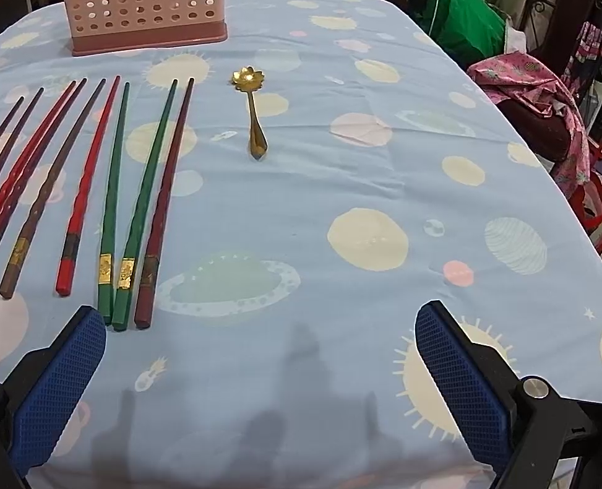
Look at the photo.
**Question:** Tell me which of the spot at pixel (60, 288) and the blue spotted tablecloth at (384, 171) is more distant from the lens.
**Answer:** The blue spotted tablecloth at (384, 171)

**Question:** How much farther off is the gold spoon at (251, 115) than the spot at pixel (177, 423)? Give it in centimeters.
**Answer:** Approx. 14.0cm

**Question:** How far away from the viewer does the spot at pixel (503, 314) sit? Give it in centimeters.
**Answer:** Approx. 19.6cm

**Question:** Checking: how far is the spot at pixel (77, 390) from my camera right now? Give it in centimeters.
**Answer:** Approx. 8.6cm

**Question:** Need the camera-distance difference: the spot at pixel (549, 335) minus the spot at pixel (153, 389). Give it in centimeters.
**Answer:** Approx. 3.6cm

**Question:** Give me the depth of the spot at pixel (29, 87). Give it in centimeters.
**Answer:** Approx. 29.5cm

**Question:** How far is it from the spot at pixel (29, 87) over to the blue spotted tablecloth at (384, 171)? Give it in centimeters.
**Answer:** Approx. 35.3cm

